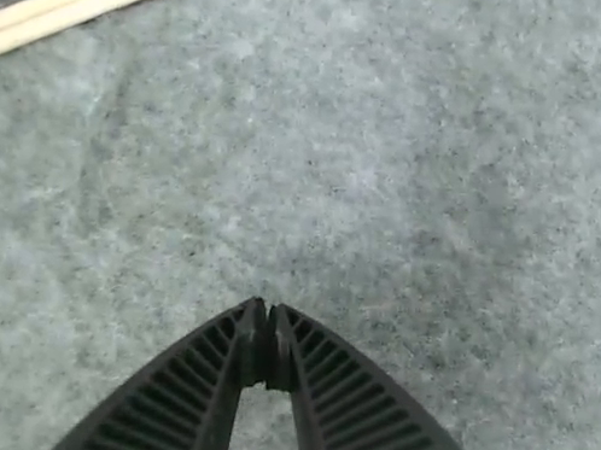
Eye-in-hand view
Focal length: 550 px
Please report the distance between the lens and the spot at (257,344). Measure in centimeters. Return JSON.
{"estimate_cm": 12.2}
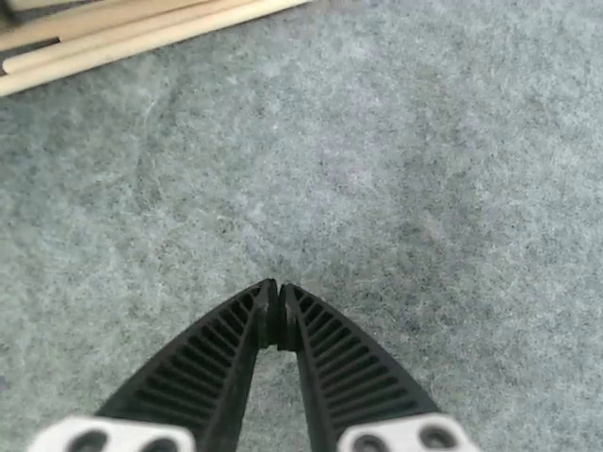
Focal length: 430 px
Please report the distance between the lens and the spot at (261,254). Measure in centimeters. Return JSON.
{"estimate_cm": 16.1}
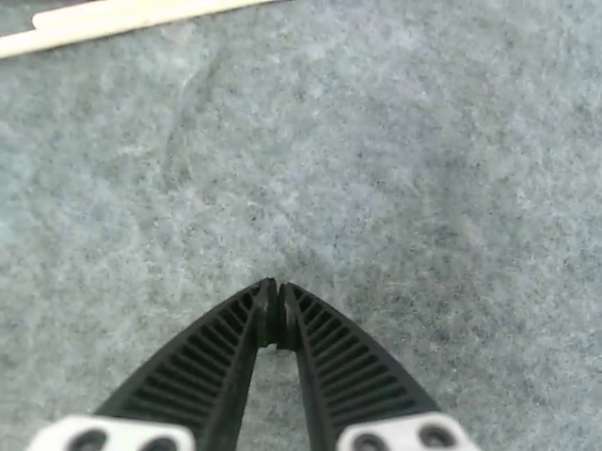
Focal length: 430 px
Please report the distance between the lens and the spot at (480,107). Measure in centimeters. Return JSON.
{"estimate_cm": 17.2}
